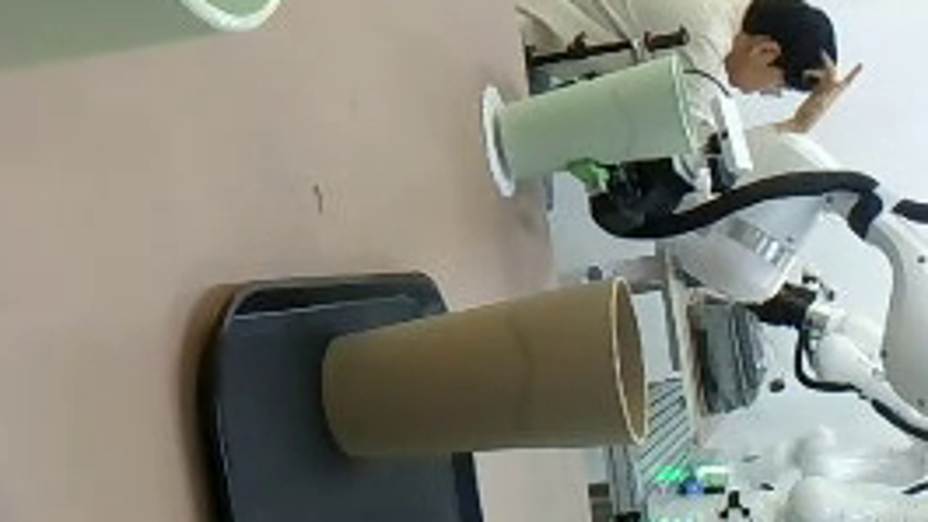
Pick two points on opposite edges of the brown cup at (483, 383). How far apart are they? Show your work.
True size ~ 6.9 cm
Endpoints: (477, 310), (489, 449)
Apparent size = sqrt((489 - 477)**2 + (449 - 310)**2) = 140 px
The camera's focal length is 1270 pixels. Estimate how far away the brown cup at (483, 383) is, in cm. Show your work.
Distance from the camera = focal length * true size / apparent size = 1270 * 6.9 / 140 = 62.6 cm
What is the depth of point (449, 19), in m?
1.007
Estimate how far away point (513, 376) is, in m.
0.605
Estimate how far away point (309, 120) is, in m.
0.680
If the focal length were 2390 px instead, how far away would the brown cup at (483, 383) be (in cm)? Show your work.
Distance from the camera = focal length * true size / apparent size = 2390 * 6.9 / 140 = 117.8 cm
